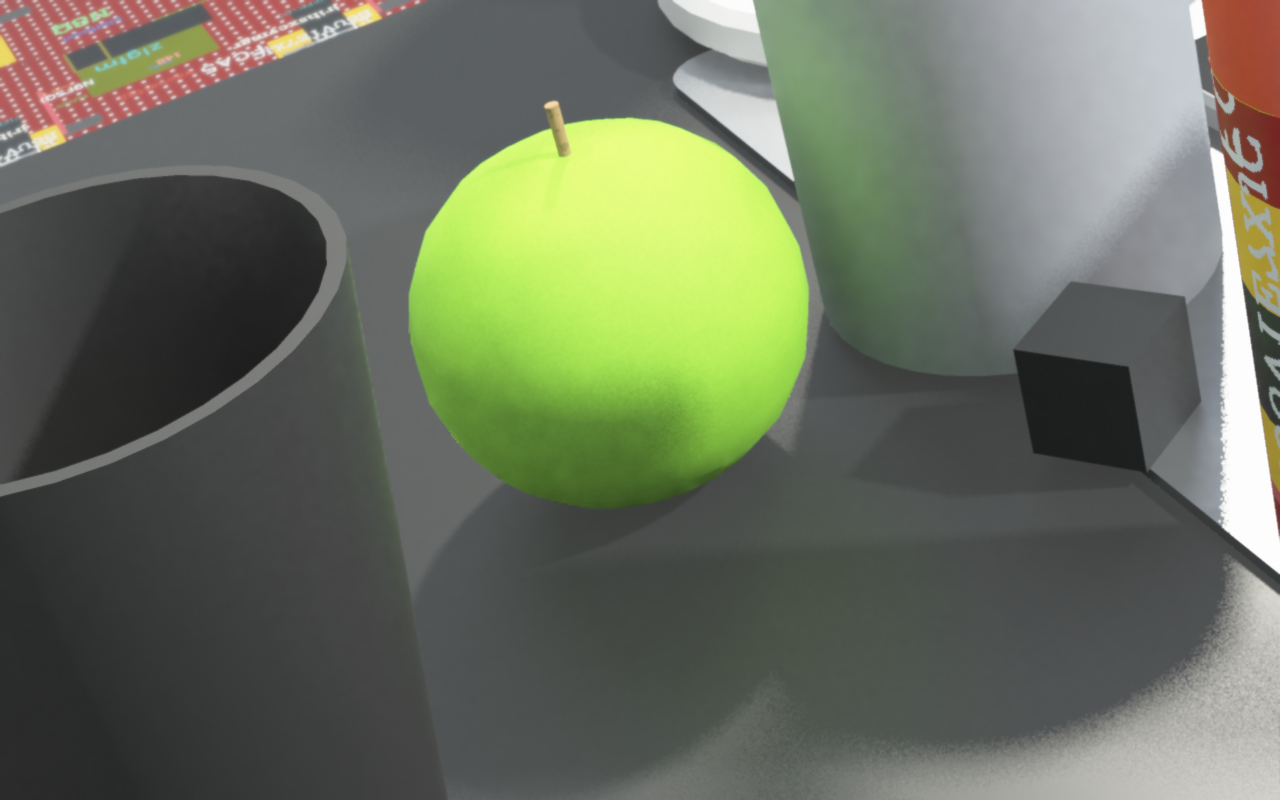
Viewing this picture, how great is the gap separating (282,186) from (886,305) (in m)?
0.152

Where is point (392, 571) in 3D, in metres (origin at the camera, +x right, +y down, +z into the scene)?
(-0.038, 0.026, 0.462)

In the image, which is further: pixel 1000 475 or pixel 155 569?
pixel 1000 475

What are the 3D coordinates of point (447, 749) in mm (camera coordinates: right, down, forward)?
(-33, 60, 522)

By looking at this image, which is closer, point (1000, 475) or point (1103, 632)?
point (1103, 632)

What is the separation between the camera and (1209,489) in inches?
20.82

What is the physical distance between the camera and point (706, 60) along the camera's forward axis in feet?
2.346

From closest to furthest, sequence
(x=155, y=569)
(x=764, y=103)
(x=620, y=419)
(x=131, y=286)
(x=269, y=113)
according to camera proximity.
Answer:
(x=155, y=569), (x=131, y=286), (x=620, y=419), (x=764, y=103), (x=269, y=113)

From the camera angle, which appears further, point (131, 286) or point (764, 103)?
point (764, 103)

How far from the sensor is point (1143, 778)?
47.5 cm

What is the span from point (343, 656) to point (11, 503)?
2.51 inches

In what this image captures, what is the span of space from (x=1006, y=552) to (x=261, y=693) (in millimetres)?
151

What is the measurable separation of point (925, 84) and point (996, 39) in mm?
15

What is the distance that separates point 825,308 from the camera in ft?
1.985

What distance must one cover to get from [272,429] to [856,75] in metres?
0.166

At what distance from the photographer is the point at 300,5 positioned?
279.1 cm

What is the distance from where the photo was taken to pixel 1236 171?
0.439m

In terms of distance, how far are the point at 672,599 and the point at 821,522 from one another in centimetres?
3.2

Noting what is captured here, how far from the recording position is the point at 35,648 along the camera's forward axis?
0.426 meters

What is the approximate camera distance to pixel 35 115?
2.722 m

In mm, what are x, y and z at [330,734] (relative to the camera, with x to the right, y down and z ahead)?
(-47, 50, 454)

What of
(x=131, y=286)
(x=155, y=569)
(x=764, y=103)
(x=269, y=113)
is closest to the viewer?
(x=155, y=569)

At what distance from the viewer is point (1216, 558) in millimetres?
517
